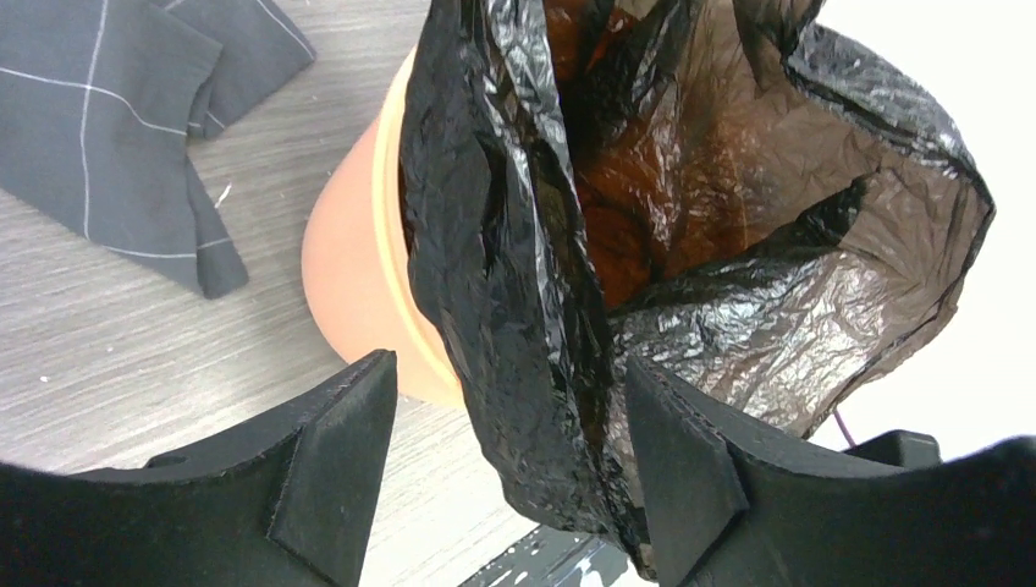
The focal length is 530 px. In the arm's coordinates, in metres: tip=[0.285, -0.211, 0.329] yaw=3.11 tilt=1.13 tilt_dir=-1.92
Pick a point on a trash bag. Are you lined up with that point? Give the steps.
Trash bag: at (733, 220)
Where the gripper would land, going straight down: (288, 375)
Gap right in the picture ≈ 0.204 m
Gap up in the picture ≈ 0.092 m
Picture right, in the arm's axes = (cos(yaw), sin(yaw)) = (cos(3.11), sin(3.11)) = (-1.000, 0.032)
Picture up, in the arm's axes = (-sin(yaw), cos(yaw)) = (-0.032, -1.000)
Move = gap right × picture right + gap up × picture up = 0.204 × (-1.000, 0.032) + 0.092 × (-0.032, -1.000) = (-0.207, -0.085) m
Goal = tip + move = (0.285, -0.211) + (-0.207, -0.085) = (0.078, -0.296) m
Distance to move = √((-0.207)² + (-0.085)²) = 0.224 m
Lined up (within 0.02 m)? 0.224 ≥ 0.02, so no
